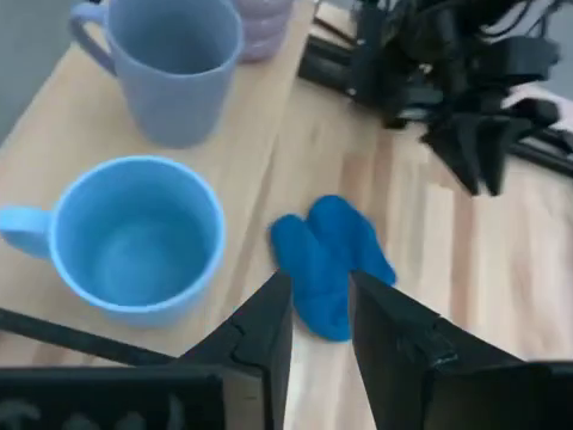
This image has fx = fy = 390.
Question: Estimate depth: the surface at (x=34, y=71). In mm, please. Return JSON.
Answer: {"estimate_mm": 1257}

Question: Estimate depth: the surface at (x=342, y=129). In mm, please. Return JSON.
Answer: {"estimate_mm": 568}

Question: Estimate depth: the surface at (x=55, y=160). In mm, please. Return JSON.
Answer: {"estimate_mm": 293}

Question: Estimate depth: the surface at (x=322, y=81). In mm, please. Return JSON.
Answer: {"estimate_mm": 585}

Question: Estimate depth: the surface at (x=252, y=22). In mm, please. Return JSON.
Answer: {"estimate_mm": 333}

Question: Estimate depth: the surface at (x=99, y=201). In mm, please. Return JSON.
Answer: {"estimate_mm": 221}

